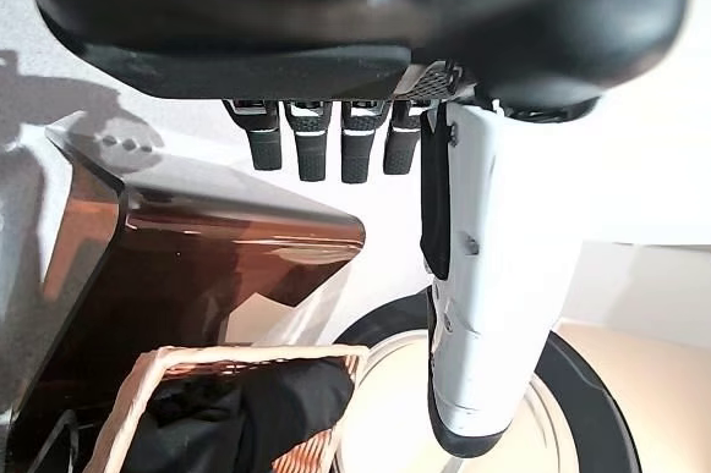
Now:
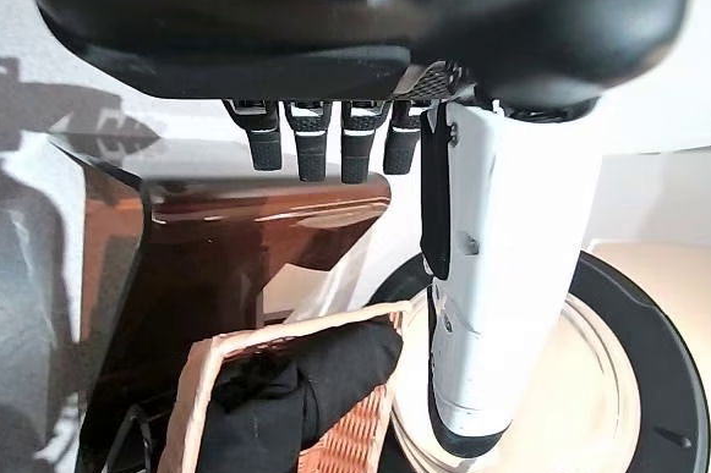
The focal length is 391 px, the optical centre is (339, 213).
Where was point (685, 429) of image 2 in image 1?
out of view
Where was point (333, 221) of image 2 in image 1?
[307, 257]
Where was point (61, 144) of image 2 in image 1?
[57, 141]
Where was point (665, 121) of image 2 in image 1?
[641, 214]
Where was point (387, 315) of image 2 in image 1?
[342, 358]
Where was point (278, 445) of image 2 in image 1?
[206, 470]
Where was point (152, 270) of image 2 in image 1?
[116, 274]
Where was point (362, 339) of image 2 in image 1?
[313, 377]
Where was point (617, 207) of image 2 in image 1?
[588, 289]
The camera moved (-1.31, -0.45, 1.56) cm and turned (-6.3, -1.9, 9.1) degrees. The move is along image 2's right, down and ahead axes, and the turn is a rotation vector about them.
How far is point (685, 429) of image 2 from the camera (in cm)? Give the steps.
Same point in image 1: out of view, so can't triangulate
Depth ≈ 38.0 cm
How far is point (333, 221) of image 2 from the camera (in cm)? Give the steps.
Same point in image 1: (307, 257)
Lens distortion: small
Corrected for the turn = (307, 257) rotated by (6.3, 1.9, -9.1) degrees = (324, 217)
Parallax in x = 324 − 333 = -9 px, too small to triangulate
Depth ≈ 42.9 cm
